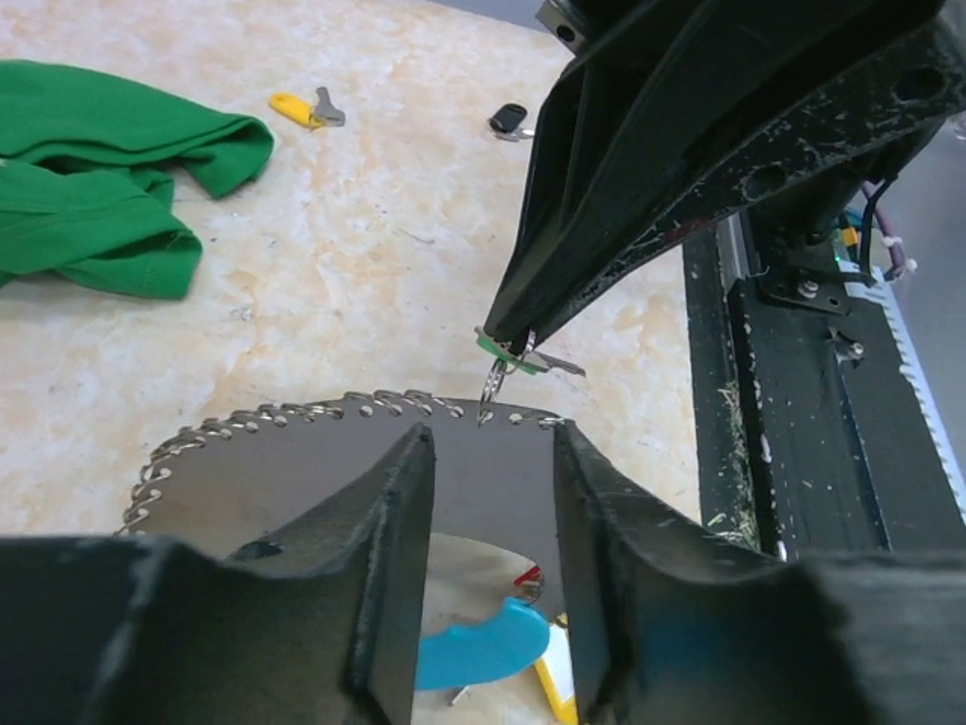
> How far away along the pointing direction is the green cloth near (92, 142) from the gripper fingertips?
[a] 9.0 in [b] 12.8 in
[a]
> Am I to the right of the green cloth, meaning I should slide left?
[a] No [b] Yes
[b]
